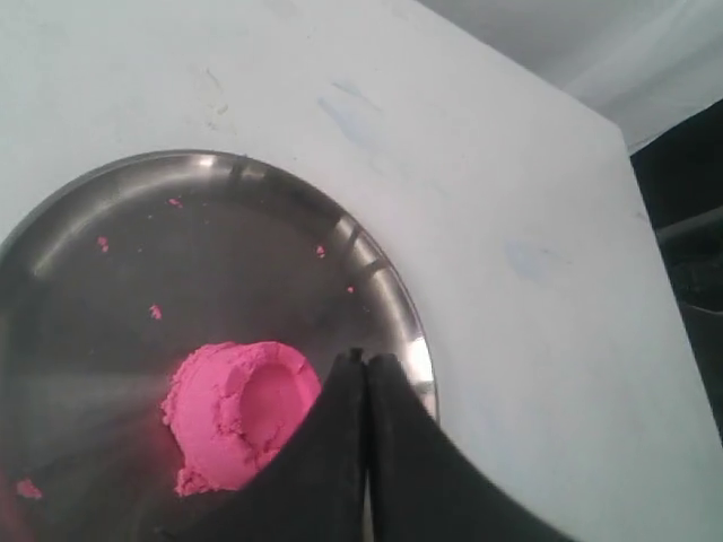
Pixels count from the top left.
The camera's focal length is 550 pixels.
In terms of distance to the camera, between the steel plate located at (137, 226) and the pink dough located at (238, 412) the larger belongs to the steel plate.
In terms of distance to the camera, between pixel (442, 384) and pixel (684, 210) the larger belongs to pixel (684, 210).
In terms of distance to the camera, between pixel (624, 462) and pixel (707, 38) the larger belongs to pixel (707, 38).
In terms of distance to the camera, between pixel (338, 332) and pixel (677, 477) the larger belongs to pixel (677, 477).
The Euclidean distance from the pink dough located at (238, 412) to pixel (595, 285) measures 489 millimetres.
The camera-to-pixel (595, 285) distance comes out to 623 millimetres.
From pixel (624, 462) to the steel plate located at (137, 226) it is 473 millimetres.
